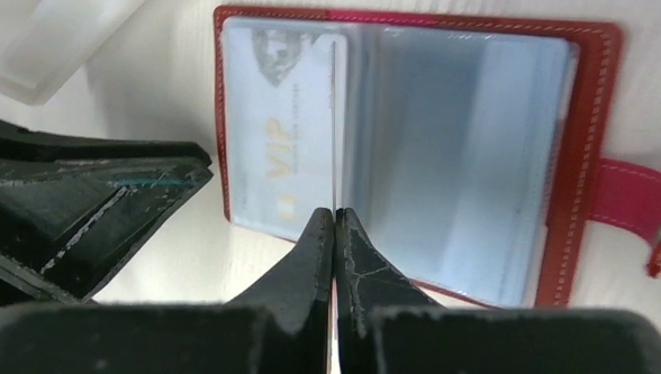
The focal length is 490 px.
Operator: Depth of the surface at (660, 88) from the viewer? Answer in a sentence.
Robot: I'd say 138mm.
Operator: the depth at the surface at (605, 226)? Tell me briefly.
Robot: Roughly 157mm.
Operator: In this image, which is closer: the surface at (307, 100) or the surface at (472, 75)? Tell me briefly.
Robot: The surface at (472, 75), it seems.
Operator: Going by depth from the camera, is the surface at (89, 349) the nearer one relative to the surface at (293, 291)? Return a boolean.
Robot: True
